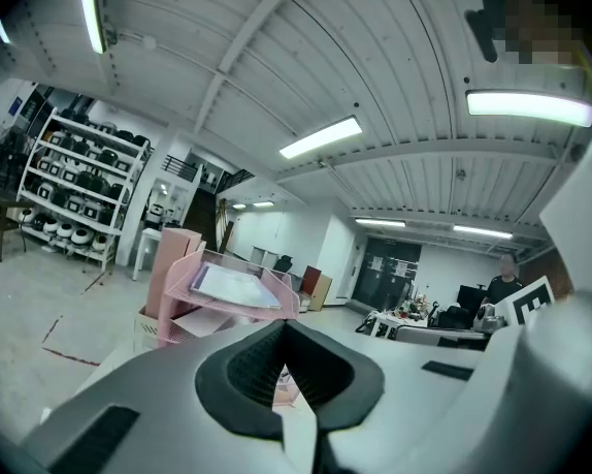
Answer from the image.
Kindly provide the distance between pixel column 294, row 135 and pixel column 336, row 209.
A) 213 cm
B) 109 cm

A

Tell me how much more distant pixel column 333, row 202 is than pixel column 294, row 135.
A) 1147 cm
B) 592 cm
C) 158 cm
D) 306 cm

C

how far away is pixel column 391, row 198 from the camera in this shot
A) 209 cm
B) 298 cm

B

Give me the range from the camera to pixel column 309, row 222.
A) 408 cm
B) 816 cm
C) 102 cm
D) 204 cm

A

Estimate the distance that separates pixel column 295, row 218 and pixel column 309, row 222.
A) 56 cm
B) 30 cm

A

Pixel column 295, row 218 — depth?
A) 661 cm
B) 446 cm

B

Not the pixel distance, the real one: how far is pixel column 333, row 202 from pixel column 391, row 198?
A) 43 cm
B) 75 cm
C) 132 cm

C

